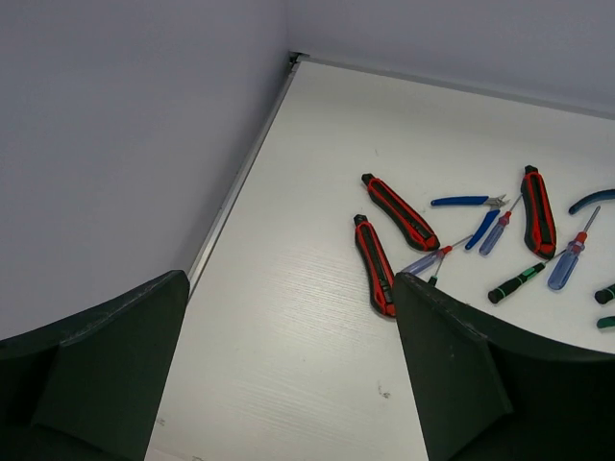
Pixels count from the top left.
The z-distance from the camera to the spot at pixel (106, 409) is 9.0 centimetres.
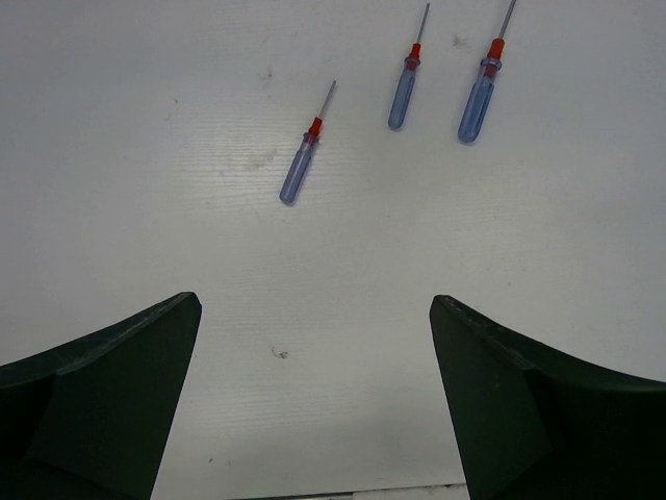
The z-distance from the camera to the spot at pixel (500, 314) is 39.8 centimetres.
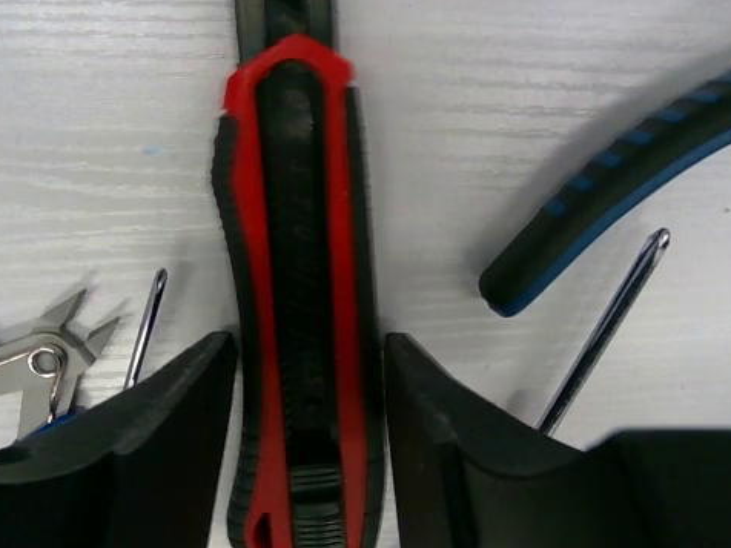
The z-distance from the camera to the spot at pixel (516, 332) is 15.4 centimetres.
